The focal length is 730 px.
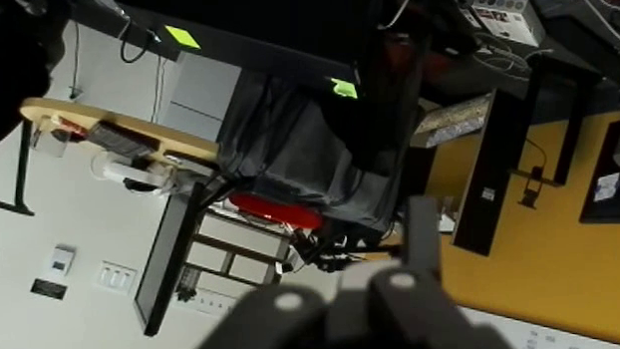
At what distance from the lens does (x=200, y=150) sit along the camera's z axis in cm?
194.0

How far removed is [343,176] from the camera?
2.15 meters

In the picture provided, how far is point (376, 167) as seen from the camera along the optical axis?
230.3 centimetres

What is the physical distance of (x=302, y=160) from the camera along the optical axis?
6.594 ft

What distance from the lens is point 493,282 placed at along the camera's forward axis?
130.14 inches

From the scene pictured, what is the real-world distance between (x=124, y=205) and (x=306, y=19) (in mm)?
2916

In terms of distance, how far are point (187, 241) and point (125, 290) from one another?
217.0 cm

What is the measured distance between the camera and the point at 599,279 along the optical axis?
2.63 meters

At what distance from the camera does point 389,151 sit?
7.695ft

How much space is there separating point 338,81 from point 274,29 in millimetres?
215

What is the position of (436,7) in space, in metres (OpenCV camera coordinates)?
(0.463, -0.615, 2.644)

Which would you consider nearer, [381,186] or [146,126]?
[146,126]

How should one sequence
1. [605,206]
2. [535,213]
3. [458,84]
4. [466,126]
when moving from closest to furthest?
[605,206], [535,213], [458,84], [466,126]

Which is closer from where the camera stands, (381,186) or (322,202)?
(322,202)

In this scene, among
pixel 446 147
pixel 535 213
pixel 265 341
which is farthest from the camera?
pixel 446 147

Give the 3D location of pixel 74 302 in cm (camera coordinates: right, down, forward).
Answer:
(-128.4, 70.7, 431.1)

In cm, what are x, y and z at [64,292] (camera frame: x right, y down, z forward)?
(-132.9, 64.7, 428.9)

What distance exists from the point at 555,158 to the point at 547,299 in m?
0.65

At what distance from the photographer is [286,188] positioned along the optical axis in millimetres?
2055

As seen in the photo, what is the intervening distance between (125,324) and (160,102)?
1.30 meters

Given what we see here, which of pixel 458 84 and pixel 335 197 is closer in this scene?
pixel 335 197

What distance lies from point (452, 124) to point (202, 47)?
2592 mm

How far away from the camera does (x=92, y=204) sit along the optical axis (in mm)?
4348
